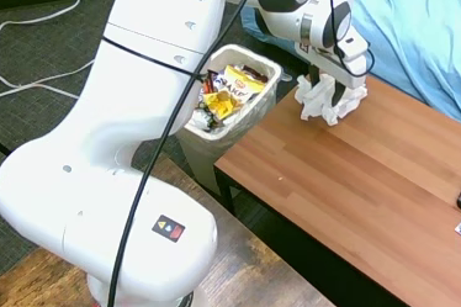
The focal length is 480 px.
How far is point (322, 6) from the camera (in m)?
0.912
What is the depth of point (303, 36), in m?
0.931
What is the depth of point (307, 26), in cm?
91.6
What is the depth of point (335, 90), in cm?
112.5
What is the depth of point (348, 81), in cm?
106.1
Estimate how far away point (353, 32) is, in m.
1.045
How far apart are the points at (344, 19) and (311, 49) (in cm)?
21.4
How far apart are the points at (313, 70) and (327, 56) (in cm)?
8.7
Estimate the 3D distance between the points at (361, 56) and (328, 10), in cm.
17.5
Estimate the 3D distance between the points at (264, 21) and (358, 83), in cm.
26.0
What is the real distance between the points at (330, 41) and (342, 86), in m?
0.210
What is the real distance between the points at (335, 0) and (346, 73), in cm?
19.0
